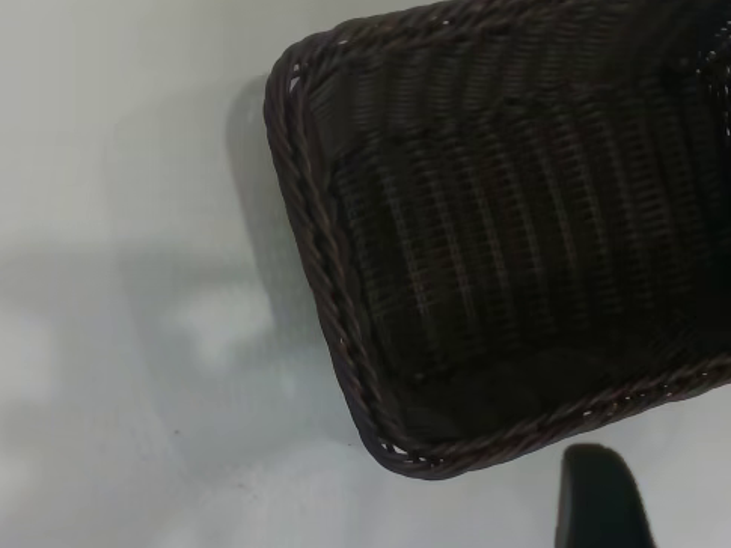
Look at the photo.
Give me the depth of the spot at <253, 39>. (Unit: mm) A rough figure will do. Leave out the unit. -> 489
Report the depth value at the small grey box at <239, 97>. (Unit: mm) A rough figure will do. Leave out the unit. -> No small grey box in this image.
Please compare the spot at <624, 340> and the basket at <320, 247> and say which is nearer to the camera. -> basket at <320, 247>
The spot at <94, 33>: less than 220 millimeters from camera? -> No.
